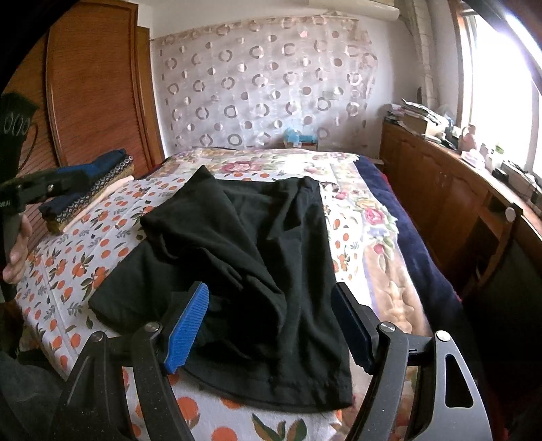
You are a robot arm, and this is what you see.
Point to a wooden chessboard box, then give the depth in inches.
The camera can't see the wooden chessboard box from here.
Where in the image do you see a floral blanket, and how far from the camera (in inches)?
x=369, y=217, 29.6in
